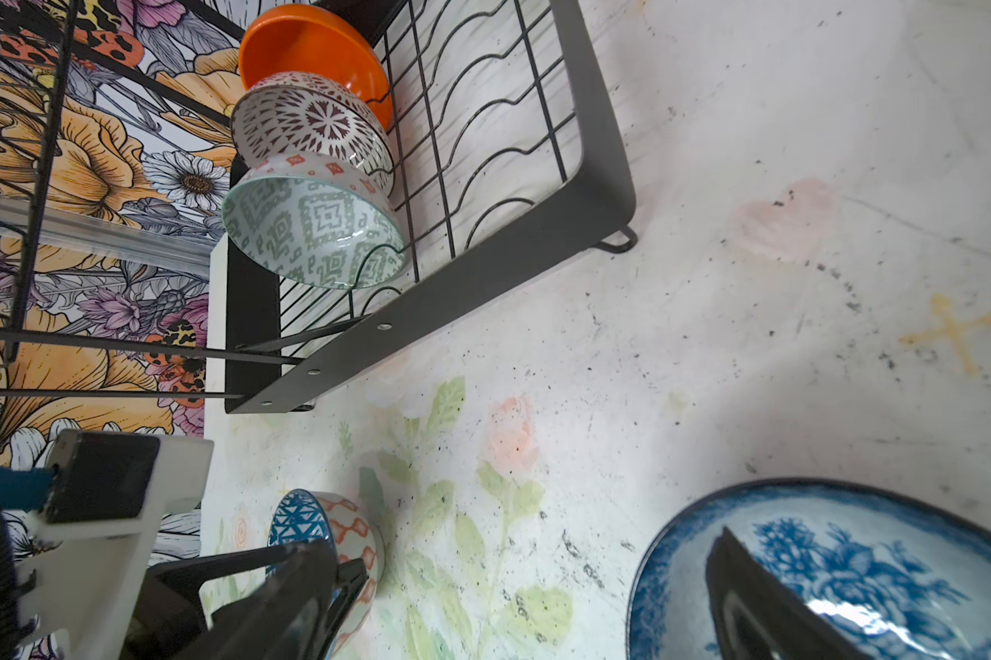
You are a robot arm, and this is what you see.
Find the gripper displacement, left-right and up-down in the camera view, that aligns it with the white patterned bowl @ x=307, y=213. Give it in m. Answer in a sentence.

You'd go 0.168 meters to the left and 0.039 meters up.

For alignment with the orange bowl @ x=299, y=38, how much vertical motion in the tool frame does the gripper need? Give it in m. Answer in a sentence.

Moving 0.154 meters up aligns it.

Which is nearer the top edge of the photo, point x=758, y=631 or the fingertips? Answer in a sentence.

The fingertips are closer to the top edge than point x=758, y=631.

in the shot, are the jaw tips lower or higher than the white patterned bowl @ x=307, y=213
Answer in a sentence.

The jaw tips are lower in the shot.

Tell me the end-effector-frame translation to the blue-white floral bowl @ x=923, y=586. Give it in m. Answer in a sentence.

Move the gripper 0.129 meters to the right, 0.029 meters down and 0.011 meters forward.

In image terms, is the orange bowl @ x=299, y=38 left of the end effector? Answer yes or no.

yes

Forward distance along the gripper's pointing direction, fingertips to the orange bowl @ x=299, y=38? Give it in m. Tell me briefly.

0.296 meters.

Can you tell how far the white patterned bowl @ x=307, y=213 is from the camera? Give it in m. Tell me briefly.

Depth: 0.306 meters.

